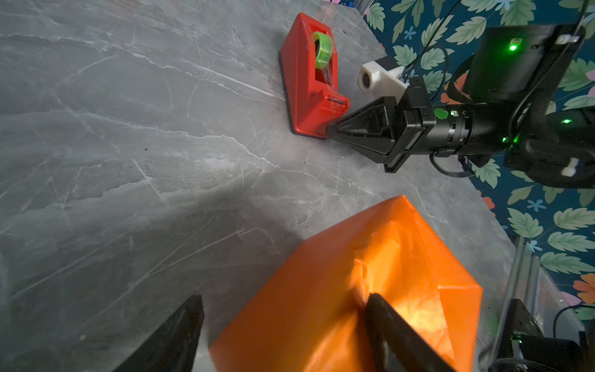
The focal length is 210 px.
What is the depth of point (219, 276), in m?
0.19
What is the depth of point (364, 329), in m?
0.09
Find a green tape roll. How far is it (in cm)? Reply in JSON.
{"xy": [323, 40], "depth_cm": 27.8}
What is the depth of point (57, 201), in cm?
15.8
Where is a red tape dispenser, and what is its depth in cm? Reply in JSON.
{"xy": [317, 105], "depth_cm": 25.8}
